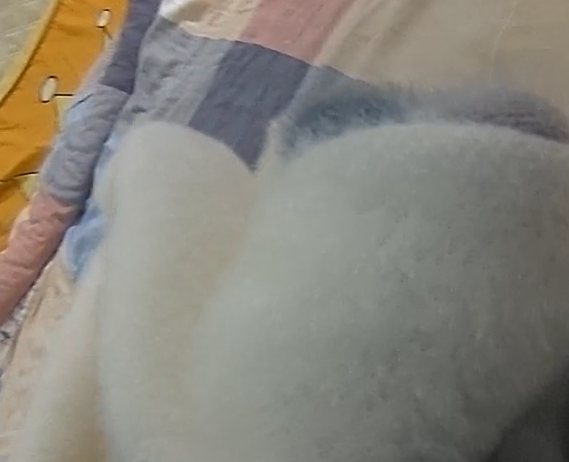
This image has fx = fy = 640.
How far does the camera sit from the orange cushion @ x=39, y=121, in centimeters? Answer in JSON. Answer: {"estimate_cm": 103.1}
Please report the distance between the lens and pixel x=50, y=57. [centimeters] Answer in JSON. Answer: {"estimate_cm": 104.3}
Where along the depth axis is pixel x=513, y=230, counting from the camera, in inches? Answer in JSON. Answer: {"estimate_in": 3.5}
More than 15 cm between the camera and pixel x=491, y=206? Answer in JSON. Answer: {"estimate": false}
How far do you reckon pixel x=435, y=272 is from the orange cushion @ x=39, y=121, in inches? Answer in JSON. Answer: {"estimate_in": 41.7}
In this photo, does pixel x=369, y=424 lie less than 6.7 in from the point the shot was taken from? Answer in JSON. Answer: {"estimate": true}
